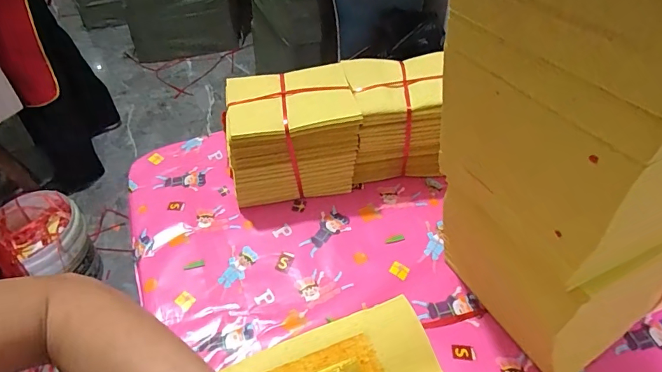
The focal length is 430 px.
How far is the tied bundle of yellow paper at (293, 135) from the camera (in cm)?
60.0
